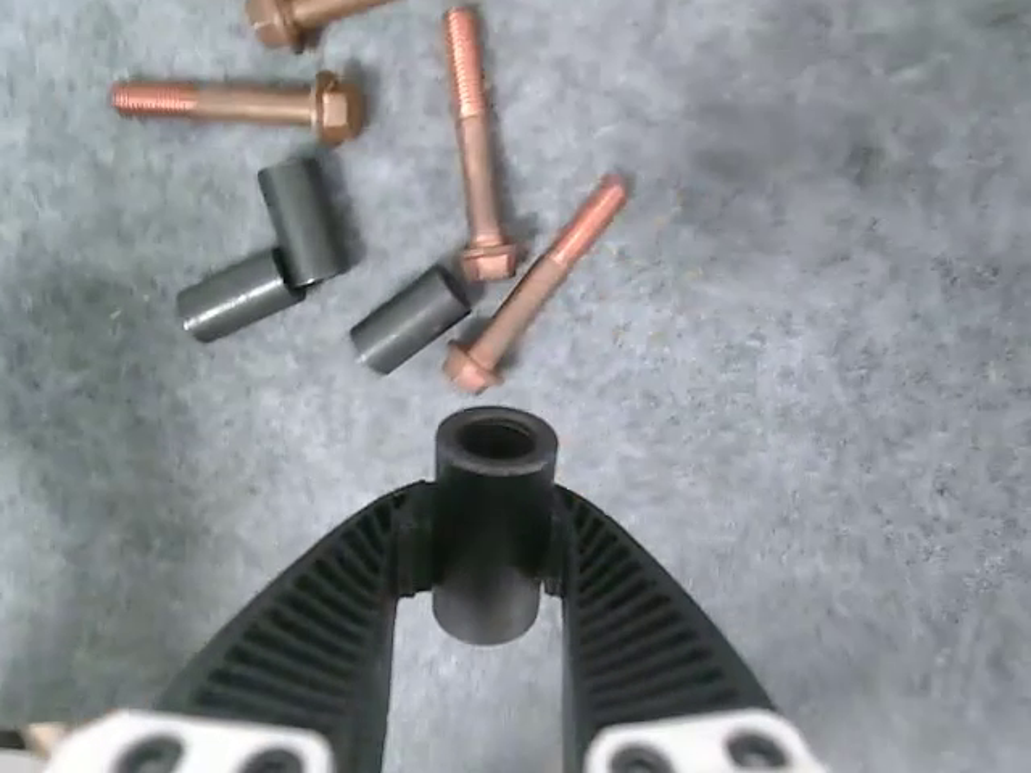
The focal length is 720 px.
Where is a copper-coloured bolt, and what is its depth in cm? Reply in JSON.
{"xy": [471, 366], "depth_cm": 21.5}
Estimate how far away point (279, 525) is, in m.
0.248
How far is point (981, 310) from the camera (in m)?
0.216
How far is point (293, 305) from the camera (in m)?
0.231
